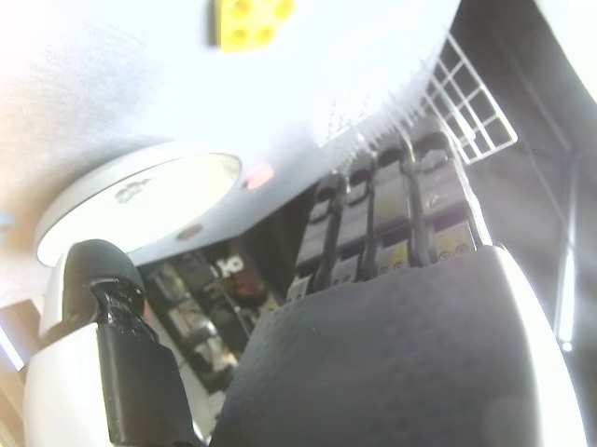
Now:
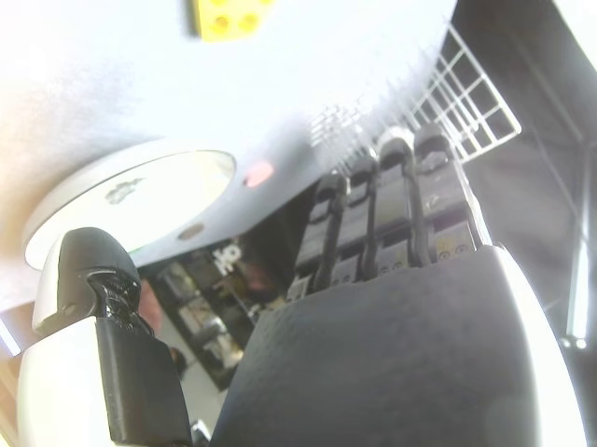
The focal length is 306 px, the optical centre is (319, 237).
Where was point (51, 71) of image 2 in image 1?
[80, 75]
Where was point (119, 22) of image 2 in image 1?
[147, 32]
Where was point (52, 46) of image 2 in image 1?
[84, 52]
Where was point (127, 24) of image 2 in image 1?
[153, 34]
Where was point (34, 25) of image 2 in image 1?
[70, 33]
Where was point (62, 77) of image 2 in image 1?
[88, 81]
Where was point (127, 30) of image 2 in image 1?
[153, 39]
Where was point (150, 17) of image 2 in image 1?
[175, 28]
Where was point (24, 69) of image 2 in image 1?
[56, 73]
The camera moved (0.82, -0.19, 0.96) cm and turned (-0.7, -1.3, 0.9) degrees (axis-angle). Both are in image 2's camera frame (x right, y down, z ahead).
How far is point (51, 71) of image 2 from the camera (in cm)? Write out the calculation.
Same point in image 1: (80, 75)
Lens distortion: small
Corrected for the turn = (80, 75) rotated by (0.7, 1.3, -0.9) degrees = (87, 77)
Parallax in x = 87 − 51 = 36 px
Pixels from centre = 87 − 319 = -232 px
Depth = (focal length × move right − pixels from centre × move ahead) / parallax = (306 × 0.82 − (-232) × 0.96) / 36 = (250.92 − (-222.72)) / 36 = 473.64 / 36 = 13.2 cm
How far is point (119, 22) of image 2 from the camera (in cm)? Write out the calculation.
Same point in image 1: (147, 32)
Lens distortion: small
Corrected for the turn = (147, 32) rotated by (0.7, 1.3, -0.9) degrees = (151, 32)
Parallax in x = 151 − 119 = 32 px
Pixels from centre = 151 − 319 = -168 px
Depth = (focal length × move right − pixels from centre × move ahead) / parallax = (306 × 0.82 − (-168) × 0.96) / 32 = (250.92 − (-161.28)) / 32 = 412.2 / 32 = 12.9 cm
